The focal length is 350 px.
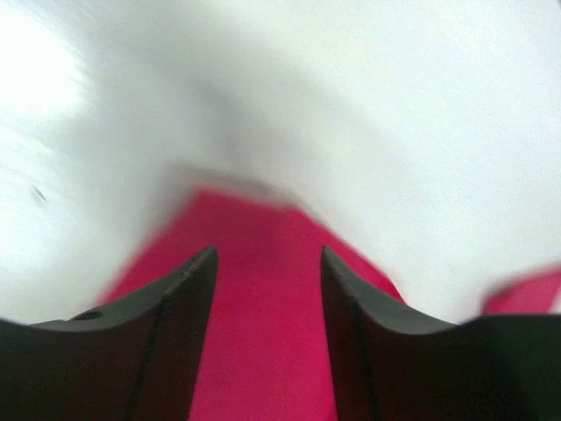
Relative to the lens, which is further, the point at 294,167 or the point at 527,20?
the point at 527,20

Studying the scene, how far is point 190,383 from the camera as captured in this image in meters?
0.107

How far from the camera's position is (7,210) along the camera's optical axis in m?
0.158

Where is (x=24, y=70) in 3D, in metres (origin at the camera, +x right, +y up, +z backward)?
(-0.108, 0.060, -0.143)

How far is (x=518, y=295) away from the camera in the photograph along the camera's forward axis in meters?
0.382

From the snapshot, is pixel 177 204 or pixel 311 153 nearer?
pixel 177 204

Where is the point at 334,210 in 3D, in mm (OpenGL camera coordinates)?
(37, 3, -236)

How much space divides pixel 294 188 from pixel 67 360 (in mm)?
176

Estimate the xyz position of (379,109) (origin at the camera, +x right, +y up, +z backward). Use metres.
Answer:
(0.064, 0.068, -0.223)

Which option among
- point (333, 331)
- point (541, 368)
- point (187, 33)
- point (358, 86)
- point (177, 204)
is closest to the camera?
point (541, 368)

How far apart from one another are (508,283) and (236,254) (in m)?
0.318

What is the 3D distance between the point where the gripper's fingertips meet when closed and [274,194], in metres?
0.070

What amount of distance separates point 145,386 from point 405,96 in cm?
22.3

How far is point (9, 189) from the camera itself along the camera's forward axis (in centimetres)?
15.5

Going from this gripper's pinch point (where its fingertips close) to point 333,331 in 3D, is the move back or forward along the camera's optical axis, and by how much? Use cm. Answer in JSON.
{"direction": "back", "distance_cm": 4.2}

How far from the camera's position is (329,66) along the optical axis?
19.9cm

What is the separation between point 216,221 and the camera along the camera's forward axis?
0.203 m

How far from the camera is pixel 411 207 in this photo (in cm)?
26.6

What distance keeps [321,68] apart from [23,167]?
0.522 feet

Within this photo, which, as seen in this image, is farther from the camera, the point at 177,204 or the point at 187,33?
the point at 177,204

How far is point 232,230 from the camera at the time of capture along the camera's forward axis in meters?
0.209

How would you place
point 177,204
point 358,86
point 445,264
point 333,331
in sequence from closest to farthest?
point 333,331 → point 177,204 → point 358,86 → point 445,264

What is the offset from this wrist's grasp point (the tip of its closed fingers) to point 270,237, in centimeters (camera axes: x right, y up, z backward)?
(0.0, 0.2, -7.2)

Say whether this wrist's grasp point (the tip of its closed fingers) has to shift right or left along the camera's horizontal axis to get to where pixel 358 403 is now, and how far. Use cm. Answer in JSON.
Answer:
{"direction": "right", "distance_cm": 2.3}

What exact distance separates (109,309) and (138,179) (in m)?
0.108

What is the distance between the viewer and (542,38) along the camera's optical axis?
0.260 meters

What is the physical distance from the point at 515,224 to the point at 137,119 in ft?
1.147
